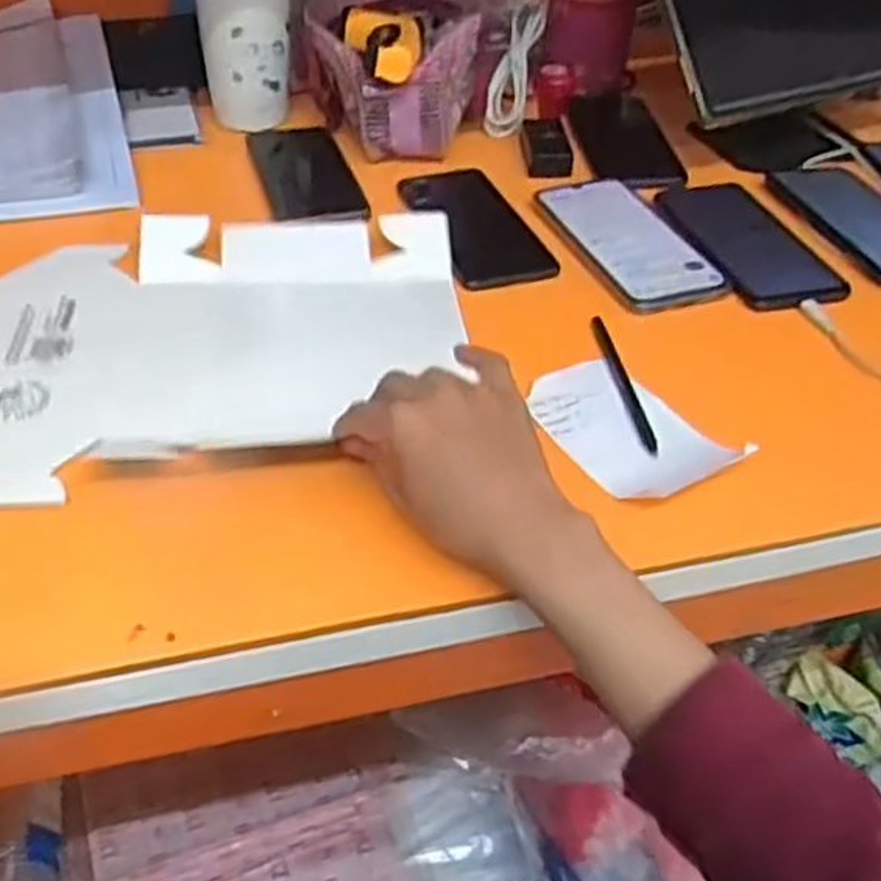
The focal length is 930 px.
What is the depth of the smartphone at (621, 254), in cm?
69.3
